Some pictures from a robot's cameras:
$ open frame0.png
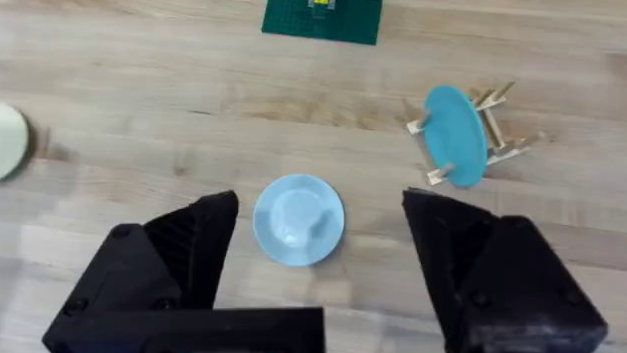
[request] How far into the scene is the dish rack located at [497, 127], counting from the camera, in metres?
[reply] ~0.448 m
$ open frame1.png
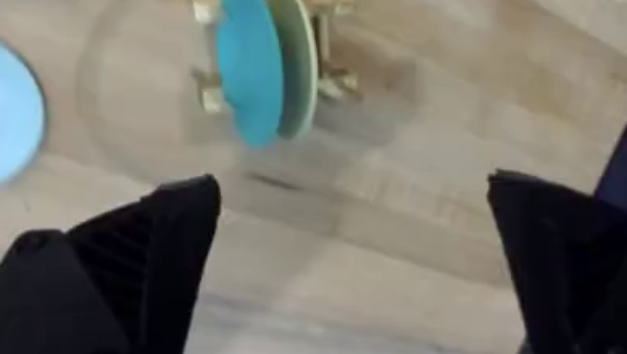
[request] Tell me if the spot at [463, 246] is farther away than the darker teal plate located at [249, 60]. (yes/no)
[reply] yes
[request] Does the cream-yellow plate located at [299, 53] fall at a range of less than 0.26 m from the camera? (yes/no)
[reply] no
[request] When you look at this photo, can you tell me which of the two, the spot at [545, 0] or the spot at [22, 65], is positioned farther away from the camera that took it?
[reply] the spot at [545, 0]
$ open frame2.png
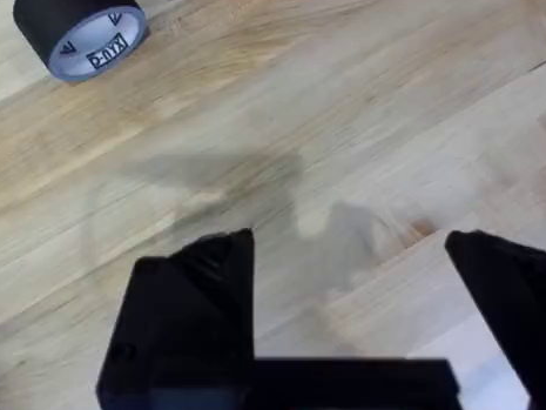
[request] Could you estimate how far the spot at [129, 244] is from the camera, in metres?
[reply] ~0.403 m
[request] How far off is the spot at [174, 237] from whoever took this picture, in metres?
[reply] ~0.407 m
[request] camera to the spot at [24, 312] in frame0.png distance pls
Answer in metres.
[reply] ~0.476 m
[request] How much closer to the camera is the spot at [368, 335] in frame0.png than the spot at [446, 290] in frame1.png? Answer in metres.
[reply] 0.166 m
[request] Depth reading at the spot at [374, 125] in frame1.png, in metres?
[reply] ~0.521 m
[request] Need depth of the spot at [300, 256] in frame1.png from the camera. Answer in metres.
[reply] ~0.538 m
